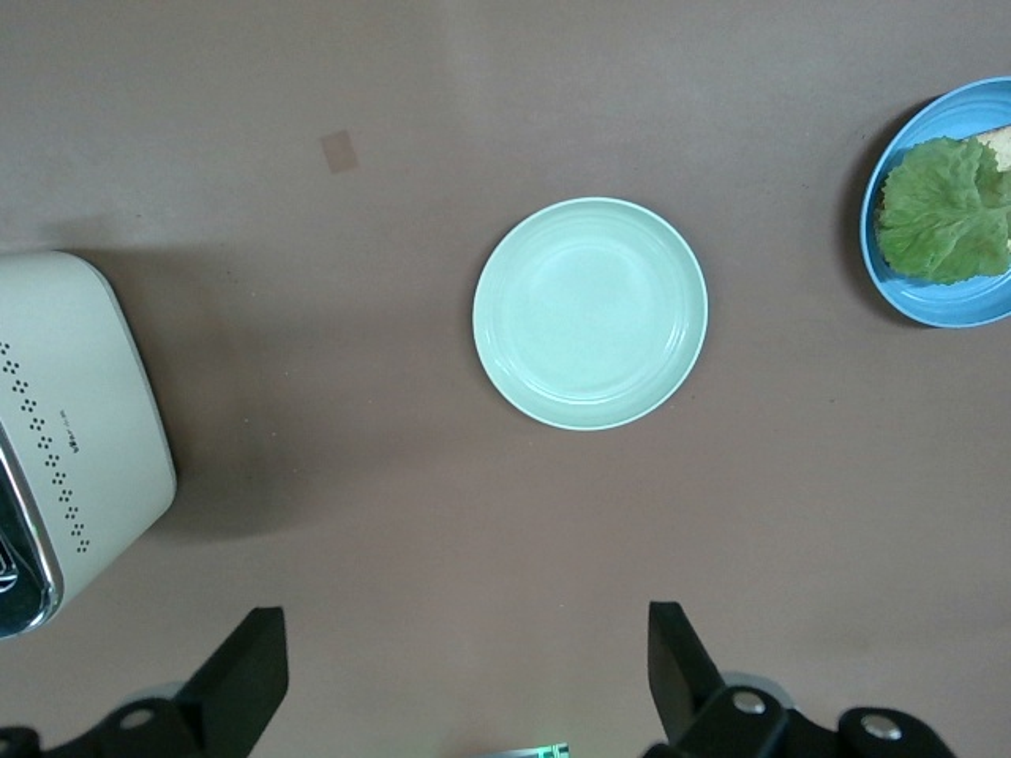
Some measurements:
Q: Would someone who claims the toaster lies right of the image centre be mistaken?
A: yes
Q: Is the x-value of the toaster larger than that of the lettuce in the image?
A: no
